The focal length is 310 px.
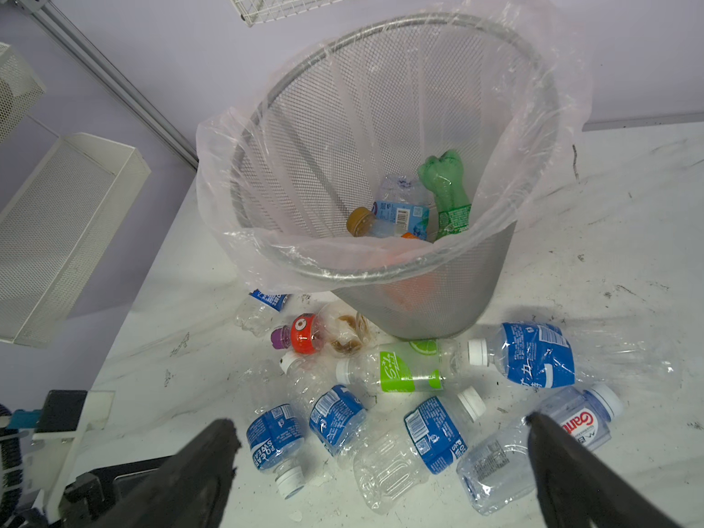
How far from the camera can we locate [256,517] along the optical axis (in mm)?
424

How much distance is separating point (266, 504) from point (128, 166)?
549 mm

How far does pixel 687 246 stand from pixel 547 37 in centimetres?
36.3

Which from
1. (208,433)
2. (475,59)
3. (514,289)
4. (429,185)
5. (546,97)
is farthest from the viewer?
(514,289)

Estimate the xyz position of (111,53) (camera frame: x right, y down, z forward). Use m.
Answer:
(-0.461, -0.382, 0.625)

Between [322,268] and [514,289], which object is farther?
[514,289]

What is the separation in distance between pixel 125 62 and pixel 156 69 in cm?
6.1

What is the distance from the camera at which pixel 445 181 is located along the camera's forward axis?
35.8cm

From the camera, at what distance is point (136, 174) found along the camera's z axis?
0.583 metres

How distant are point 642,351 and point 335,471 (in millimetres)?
405

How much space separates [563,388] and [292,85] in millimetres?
421

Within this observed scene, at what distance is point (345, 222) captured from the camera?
45.0 cm

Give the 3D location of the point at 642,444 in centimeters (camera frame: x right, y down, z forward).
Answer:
(31.2, 18.2, 30.7)

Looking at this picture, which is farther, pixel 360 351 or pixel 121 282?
pixel 121 282

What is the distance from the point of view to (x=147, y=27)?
559mm

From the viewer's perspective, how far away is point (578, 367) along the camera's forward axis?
35.4 centimetres

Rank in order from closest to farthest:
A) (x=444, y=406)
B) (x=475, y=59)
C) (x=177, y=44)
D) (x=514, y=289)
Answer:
1. (x=475, y=59)
2. (x=444, y=406)
3. (x=514, y=289)
4. (x=177, y=44)

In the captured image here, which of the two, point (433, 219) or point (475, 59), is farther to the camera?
point (433, 219)

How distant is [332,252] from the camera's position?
7.89 inches

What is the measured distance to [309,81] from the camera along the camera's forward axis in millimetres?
319

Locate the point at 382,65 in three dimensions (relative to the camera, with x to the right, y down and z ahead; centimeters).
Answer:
(3.4, -19.9, 32.3)

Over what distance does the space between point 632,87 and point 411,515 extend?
651 mm

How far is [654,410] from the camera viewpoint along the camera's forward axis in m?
0.313
